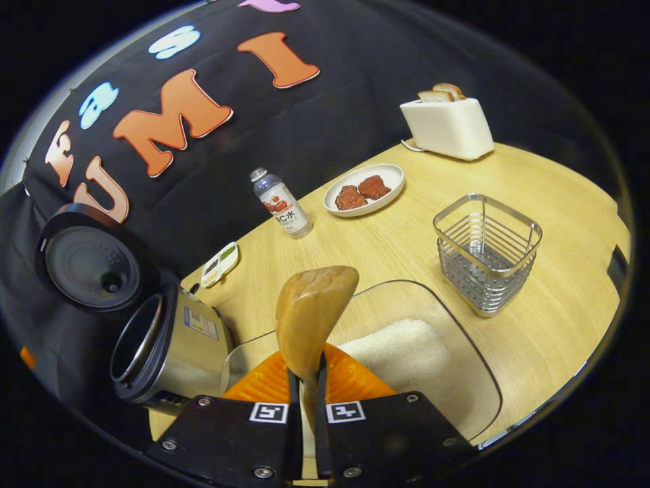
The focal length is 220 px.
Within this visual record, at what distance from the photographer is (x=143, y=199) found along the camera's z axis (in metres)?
0.545

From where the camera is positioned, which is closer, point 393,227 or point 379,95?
point 393,227

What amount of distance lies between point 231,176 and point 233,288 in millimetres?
398

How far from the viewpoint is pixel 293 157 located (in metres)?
0.625

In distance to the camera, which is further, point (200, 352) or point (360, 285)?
point (360, 285)

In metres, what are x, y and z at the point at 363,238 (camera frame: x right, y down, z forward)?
(0.070, -0.012, 0.388)

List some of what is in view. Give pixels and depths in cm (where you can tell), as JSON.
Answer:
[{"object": "bottle", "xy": [281, 202], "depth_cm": 43.5}, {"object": "desk", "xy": [554, 202]}, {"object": "wire chopstick holder", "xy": [487, 254]}, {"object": "rice cooker", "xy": [167, 349], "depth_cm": 16.7}, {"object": "toaster", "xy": [447, 125], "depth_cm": 33.6}, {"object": "plate", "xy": [386, 173], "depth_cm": 49.3}]

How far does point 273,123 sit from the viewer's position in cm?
54.1

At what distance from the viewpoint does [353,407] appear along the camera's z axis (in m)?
0.062

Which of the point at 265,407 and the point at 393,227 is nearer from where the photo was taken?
the point at 265,407

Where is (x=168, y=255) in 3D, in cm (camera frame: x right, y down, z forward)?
(-62.7, 4.9, 70.9)

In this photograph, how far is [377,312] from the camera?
261mm

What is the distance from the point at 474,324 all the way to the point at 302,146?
65.6 cm

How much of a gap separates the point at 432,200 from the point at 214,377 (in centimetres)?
47.3

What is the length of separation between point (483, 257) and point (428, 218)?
13.5 centimetres

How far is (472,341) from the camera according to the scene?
164mm

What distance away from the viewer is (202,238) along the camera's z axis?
2.350ft

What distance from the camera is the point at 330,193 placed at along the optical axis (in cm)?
53.7
